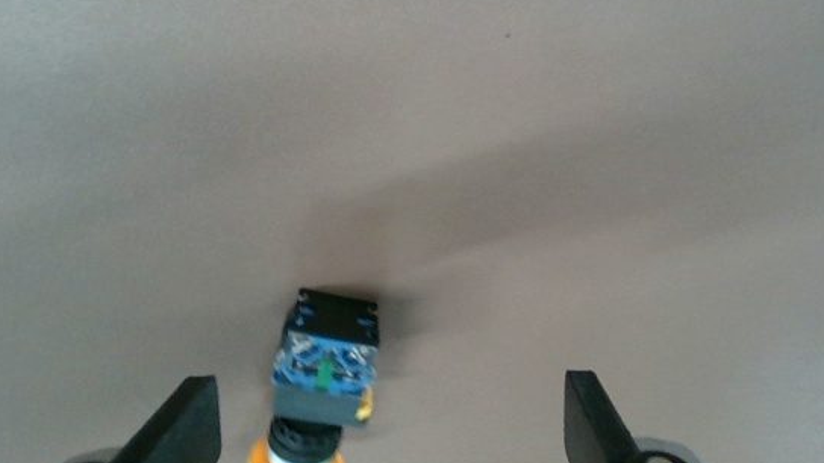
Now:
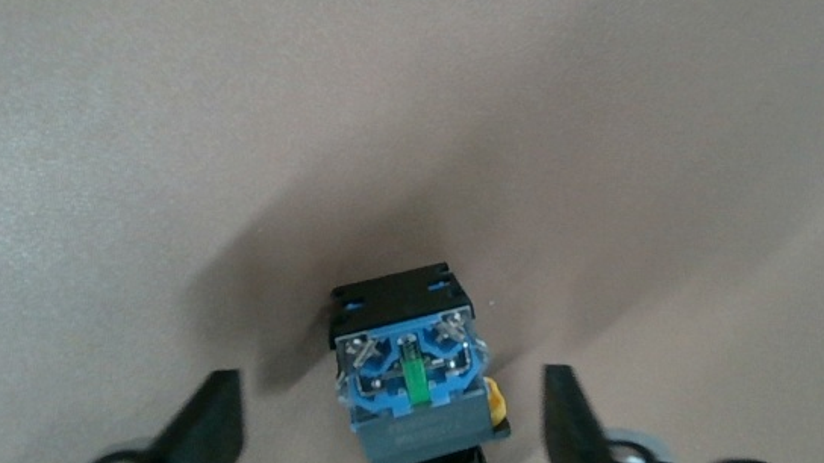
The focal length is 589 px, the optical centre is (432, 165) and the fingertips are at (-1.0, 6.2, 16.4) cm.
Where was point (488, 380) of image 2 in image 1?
[367, 388]
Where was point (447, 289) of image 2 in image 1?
[368, 329]
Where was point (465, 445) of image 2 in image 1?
[334, 423]
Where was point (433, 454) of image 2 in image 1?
[313, 420]
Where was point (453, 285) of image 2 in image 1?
[374, 326]
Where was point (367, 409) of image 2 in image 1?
[287, 377]
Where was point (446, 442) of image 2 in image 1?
[324, 416]
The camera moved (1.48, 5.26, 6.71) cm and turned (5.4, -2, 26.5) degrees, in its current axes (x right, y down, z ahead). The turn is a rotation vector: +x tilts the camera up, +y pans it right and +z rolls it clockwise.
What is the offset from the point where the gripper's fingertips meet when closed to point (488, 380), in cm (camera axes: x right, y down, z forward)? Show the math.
Match in image 1: (367, 388)
Lens distortion: small
Corrected for the turn = (367, 388) rotated by (-5.4, 2, -26.5) degrees = (508, 453)
Shift in y = 453 − 380 = 73 px
Pixels from centre = 453 − 165 = 288 px
Depth = (focal length × move down − pixels from centre × move ahead) / shift = (589 × 5.26 − 288 × 6.71) / 73 = (3098.14 − 1932.48) / 73 = 1165.66 / 73 = 16.0 cm
Right of the camera = (x − centre x) × depth / focal length = (488 − 432) × 16.0 / 589 = 1.5 cm
Down from the camera = (y − centre y) × depth / focal length = (380 − 165) × 16.0 / 589 = 5.8 cm
Offset = (right, down, depth) − fingertips = (1.5, 5.8, 16.0) − (-1.0, 6.2, 16.4) = (2.5, -0.4, -0.4) cm
Between the fingers? maybe
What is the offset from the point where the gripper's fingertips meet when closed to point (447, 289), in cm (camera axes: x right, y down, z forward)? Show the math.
Match in image 1: (368, 329)
Lens distortion: small
Corrected for the turn = (368, 329) rotated by (-5.4, 2, -26.5) degrees = (481, 396)
Shift in y = 396 − 289 = 107 px
Pixels from centre = 396 − 165 = 231 px
Depth = (focal length × move down − pixels from centre × move ahead) / shift = (589 × 5.26 − 231 × 6.71) / 107 = (3098.14 − 1550.01) / 107 = 1548.13 / 107 = 14.5 cm
Right of the camera = (x − centre x) × depth / focal length = (447 − 432) × 14.5 / 589 = 0.4 cm
Down from the camera = (y − centre y) × depth / focal length = (289 − 165) × 14.5 / 589 = 3.1 cm
Offset = (right, down, depth) − fingertips = (0.4, 3.1, 14.5) − (-1.0, 6.2, 16.4) = (1.4, -3.1, -1.9) cm
Between the fingers? no
